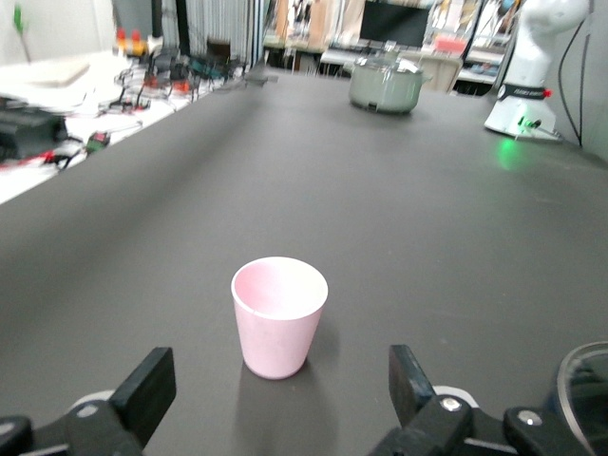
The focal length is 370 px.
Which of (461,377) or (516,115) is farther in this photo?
(516,115)

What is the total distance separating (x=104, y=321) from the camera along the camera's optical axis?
34.4 centimetres

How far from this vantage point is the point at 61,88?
1.086 m

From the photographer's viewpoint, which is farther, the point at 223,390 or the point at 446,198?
the point at 446,198

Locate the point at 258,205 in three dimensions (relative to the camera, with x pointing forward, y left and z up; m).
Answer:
(0.573, 0.075, 0.041)

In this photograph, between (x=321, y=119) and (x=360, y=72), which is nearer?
(x=321, y=119)

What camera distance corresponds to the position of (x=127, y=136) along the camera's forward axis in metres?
0.795

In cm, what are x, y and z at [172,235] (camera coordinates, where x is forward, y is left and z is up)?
(48.1, 17.6, -0.4)

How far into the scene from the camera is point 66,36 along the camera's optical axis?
2403 mm

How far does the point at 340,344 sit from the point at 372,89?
3.429ft

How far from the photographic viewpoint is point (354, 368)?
32.8 cm

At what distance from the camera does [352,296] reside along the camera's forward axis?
1.351ft

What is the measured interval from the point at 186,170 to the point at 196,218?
17.8 centimetres

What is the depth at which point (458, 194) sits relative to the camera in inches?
27.43

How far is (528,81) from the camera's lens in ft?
3.492

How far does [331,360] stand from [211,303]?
0.136 meters

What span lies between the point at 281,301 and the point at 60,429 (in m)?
0.233
